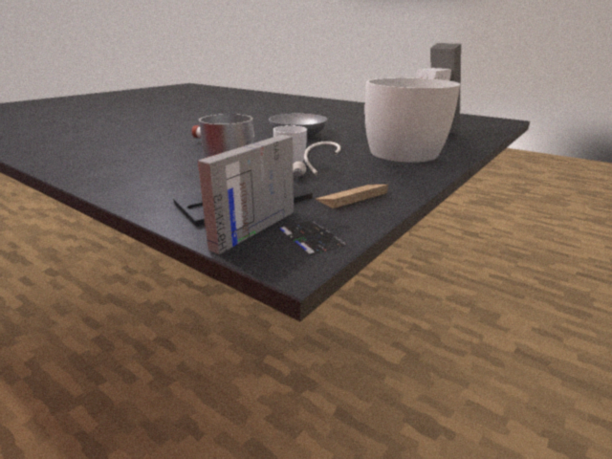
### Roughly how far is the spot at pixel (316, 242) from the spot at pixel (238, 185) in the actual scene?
About 4.8 inches

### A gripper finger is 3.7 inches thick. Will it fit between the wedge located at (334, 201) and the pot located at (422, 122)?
Yes

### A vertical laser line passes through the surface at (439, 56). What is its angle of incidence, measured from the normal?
About 71 degrees

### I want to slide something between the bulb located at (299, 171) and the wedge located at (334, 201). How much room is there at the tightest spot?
About 3.4 inches

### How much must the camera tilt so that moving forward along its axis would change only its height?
About 64 degrees

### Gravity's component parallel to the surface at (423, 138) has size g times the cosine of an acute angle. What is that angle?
About 10 degrees

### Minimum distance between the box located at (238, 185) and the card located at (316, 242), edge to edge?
About 0.7 inches

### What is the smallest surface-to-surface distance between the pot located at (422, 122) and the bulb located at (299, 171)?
About 7.5 inches

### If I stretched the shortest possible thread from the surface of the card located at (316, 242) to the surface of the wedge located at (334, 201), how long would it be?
About 2.2 inches

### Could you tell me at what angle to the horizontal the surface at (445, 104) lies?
About 88 degrees

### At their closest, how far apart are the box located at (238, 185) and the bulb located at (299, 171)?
About 5.3 inches

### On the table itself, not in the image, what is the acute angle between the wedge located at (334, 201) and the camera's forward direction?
About 55 degrees

